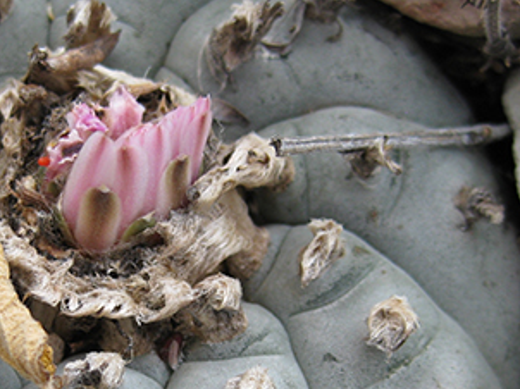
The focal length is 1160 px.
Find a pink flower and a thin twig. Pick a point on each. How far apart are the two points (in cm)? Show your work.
Pink flower: at (133, 169), depth: about 11.5 cm
Thin twig: at (393, 140), depth: about 12.5 cm
Difference across the image: about 2.8 cm
Depth difference = 12.5 - 11.5 = 1.0 cm
Total distance = sqrt(difference across the image^2 + depth difference^2) = sqrt(2.8^2 + 1.0^2) = 3.0 cm
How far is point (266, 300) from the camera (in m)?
0.125
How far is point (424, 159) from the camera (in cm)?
13.1
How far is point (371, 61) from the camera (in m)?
0.132
